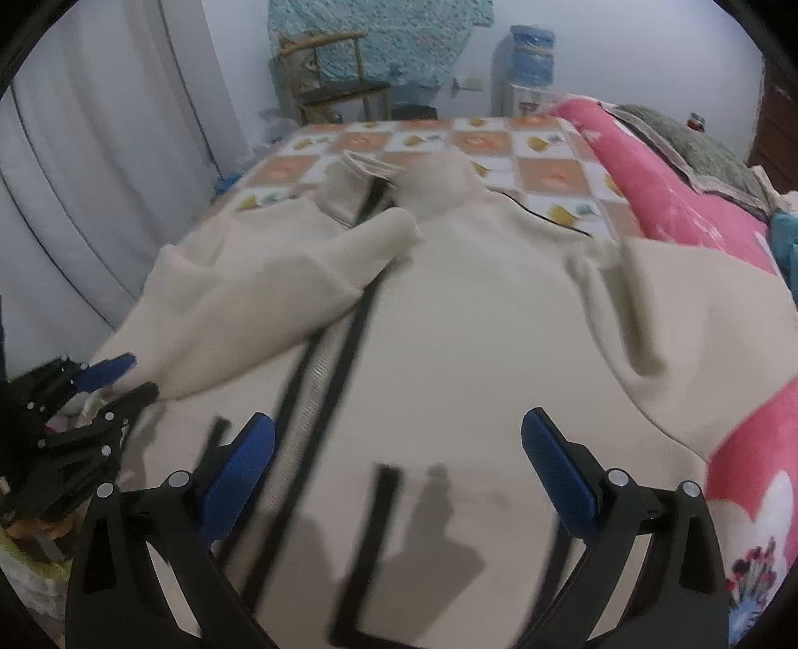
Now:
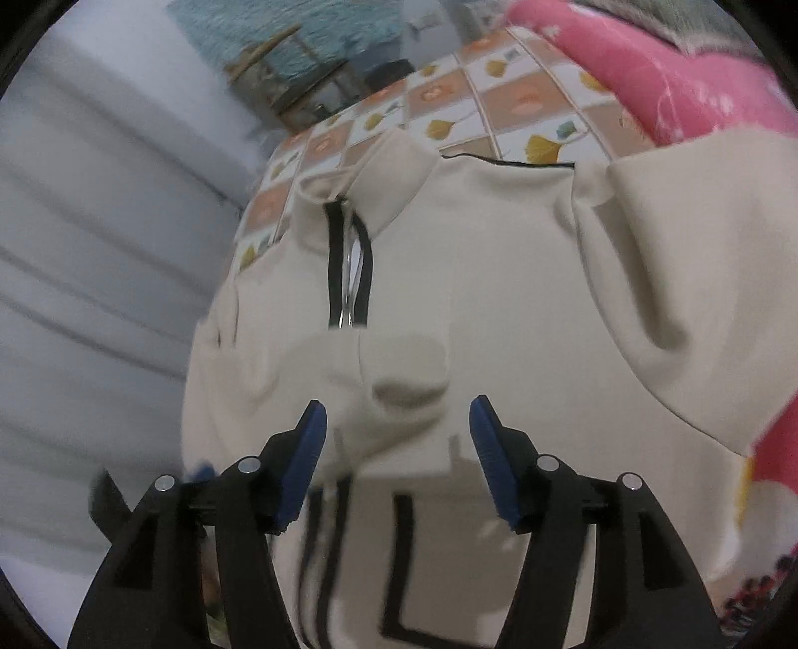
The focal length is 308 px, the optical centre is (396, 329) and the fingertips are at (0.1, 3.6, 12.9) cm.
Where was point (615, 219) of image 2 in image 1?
[615, 282]
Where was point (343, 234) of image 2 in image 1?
[372, 213]
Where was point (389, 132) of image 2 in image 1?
[443, 151]
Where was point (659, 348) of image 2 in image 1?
[640, 374]
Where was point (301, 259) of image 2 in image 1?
[317, 220]
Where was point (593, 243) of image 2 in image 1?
[596, 292]
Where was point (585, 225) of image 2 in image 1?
[591, 279]
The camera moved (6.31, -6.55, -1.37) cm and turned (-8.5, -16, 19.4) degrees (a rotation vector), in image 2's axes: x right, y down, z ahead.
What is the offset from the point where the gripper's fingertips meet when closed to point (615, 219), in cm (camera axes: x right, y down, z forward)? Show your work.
Match in image 1: (615, 282)
Lens distortion: too large to triangulate
Depth ≈ 15.8 cm
Right of the camera ≈ 14.7 cm
Down from the camera ≈ -7.4 cm
From the fingertips = (right, down, depth) - fingertips = (14.7, -7.4, 15.8) - (0.1, 3.6, 12.9) = (14.6, -11.0, 2.9) cm
Between the fingers? no
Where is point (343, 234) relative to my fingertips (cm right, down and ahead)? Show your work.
Match in image 1: (372, 213)
Lens distortion: small
Corrected for the turn = (372, 213) rotated by (8.5, 16, -19.4) degrees = (410, 159)
Parallax in y = 159 - 234 = -75 px
Pixels from centre = 159 - 329 = -170 px
Depth = (focal length * move down - pixels from centre * move ahead) / parallax = (308 * (-6.55) - (-170) * (-1.37)) / (-75) = (-2017.4 - 232.9) / (-75) = -2250.3 / (-75) = 30.0 cm
Right of the camera ≈ -5.4 cm
Down from the camera ≈ -9.7 cm
From the fingertips = (right, down, depth) - fingertips = (-5.4, -9.7, 30.0) - (0.1, 3.6, 12.9) = (-5.5, -13.3, 17.1) cm
Between the fingers? no
